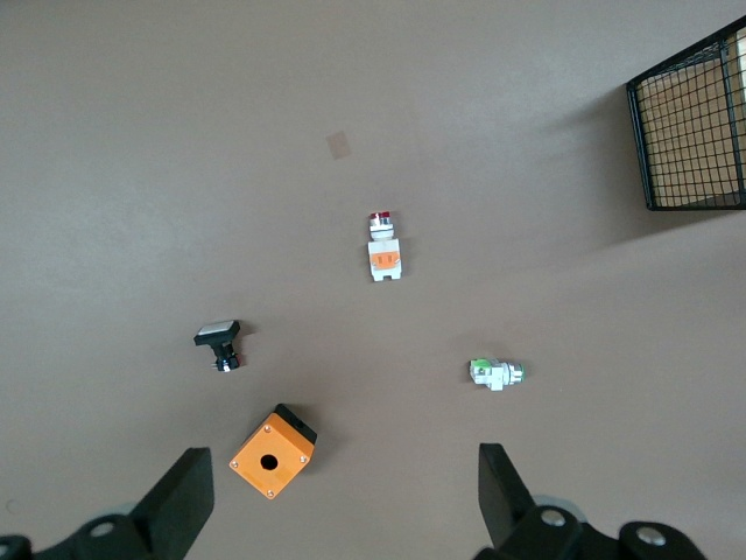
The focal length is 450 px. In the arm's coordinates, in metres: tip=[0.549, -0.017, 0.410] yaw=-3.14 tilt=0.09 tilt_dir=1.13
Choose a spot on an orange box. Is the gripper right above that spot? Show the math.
Orange box: at (271, 452)
Where the gripper would land: (381, 280)
Gap right in the image ≈ -0.137 m
Gap up in the image ≈ -0.205 m
Image right, in the arm's axes = (cos(yaw), sin(yaw)) = (cos(-3.14), sin(-3.14)) = (-1.000, -0.002)
Image up, in the arm's axes = (-sin(yaw), cos(yaw)) = (0.002, -1.000)
Move = gap right · image right + gap up · image up = -0.137 · (-1.000, -0.002) + (-0.205) · (0.002, -1.000) = (0.137, 0.205) m
Goal = tip + move = (0.549, -0.017) + (0.137, 0.205) = (0.686, 0.188) m
Length of the move = √(0.137² + 0.205²) = 0.247 m
Lined up (within 0.02 m)? 0.247 ≥ 0.02, so no
